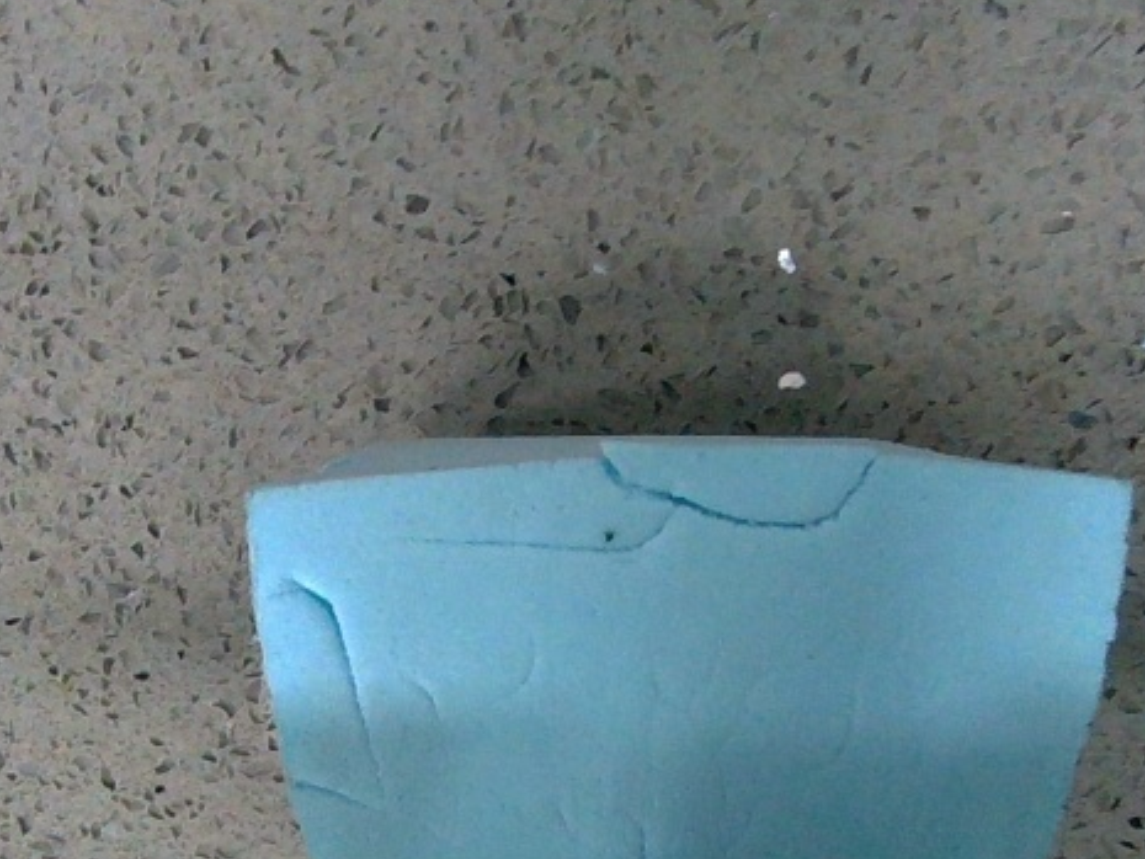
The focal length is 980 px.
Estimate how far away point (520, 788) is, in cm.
7.0
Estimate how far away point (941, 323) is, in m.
0.12
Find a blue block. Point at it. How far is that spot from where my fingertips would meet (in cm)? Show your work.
Where the fingertips would meet: at (622, 788), depth ≈ 10.0 cm
Blue block: at (683, 739), depth ≈ 6.9 cm
Ahead = object depth - fingertip depth = 6.9 - 10.0 = -3.1 cm
Right of the fingertips ≈ 0.2 cm
Down from the fingertips ≈ -1.0 cm
Total distance = sqrt(ahead^2 + right^2 + down^2) = sqrt((-3.1)^2 + 0.2^2 + (-1.0)^2) = 3.3 cm
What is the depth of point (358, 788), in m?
0.07
